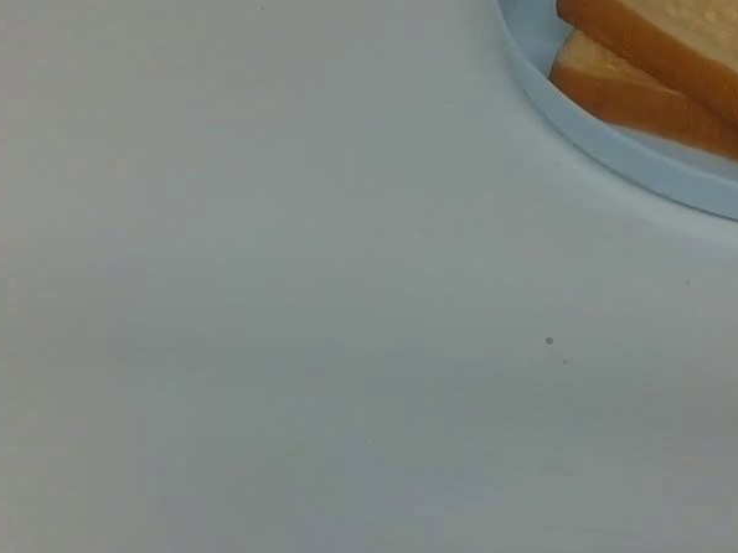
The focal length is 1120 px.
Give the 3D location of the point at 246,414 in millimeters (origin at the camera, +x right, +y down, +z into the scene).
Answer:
(-28, 32, 260)

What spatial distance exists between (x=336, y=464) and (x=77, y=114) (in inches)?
5.48

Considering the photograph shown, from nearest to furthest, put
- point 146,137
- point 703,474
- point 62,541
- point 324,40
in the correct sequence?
point 62,541
point 703,474
point 146,137
point 324,40

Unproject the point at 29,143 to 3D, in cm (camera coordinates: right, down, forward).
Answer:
(-9.3, -3.6, 31.9)

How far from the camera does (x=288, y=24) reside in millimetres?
374

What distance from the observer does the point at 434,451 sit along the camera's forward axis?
25.7cm

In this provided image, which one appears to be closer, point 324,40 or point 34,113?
point 34,113

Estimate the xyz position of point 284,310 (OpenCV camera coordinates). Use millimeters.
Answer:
(-21, 9, 284)

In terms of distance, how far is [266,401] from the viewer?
0.863 feet

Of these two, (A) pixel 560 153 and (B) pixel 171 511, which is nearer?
(B) pixel 171 511

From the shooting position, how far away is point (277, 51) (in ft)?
1.189

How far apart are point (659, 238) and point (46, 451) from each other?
17.7 centimetres

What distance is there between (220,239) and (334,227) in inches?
1.22

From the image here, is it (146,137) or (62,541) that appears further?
(146,137)

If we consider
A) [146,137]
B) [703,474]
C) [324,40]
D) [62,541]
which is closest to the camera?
[62,541]

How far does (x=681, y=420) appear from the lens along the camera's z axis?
0.890 feet

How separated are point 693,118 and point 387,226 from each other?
10.5cm

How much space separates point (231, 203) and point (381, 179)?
44 millimetres

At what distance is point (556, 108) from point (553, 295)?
6.7 centimetres

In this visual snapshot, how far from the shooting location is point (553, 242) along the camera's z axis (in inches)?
12.32

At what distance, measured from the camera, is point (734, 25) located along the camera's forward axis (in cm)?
34.0

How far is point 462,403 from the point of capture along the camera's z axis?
10.56 inches

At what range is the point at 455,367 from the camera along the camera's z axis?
0.276 meters
